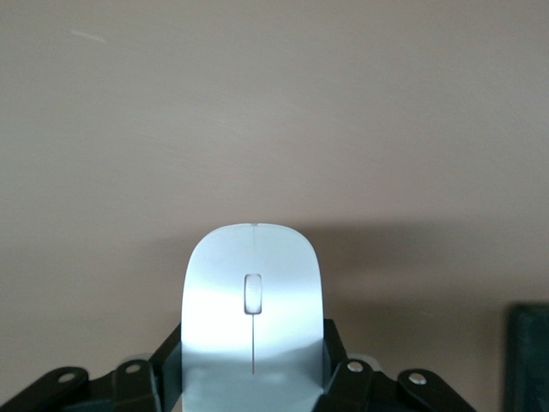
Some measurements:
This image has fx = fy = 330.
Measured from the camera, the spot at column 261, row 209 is 0.212 m away.
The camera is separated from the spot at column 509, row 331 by 0.216 m.
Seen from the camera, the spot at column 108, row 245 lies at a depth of 0.215 m.
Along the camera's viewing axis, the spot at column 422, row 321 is 0.217 m out.
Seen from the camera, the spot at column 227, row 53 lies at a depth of 0.203 m.
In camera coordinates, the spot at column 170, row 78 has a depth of 0.205 m.
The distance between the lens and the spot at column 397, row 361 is 0.219 m.
